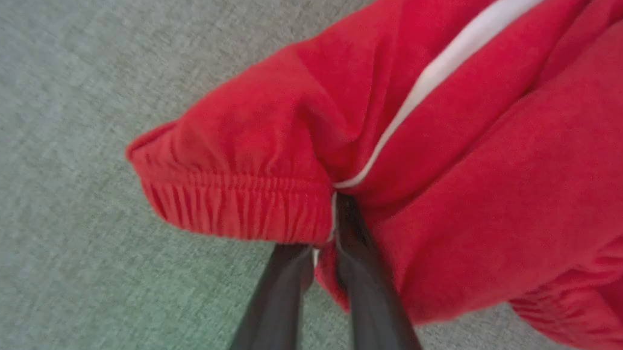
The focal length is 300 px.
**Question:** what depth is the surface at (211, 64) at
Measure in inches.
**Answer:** 4.1

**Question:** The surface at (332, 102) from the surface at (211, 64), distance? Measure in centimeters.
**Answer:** 5.0

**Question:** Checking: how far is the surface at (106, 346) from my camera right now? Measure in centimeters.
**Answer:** 10.8

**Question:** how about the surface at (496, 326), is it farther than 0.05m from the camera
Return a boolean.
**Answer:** true

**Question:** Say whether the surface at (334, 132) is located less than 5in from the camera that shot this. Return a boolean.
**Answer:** true

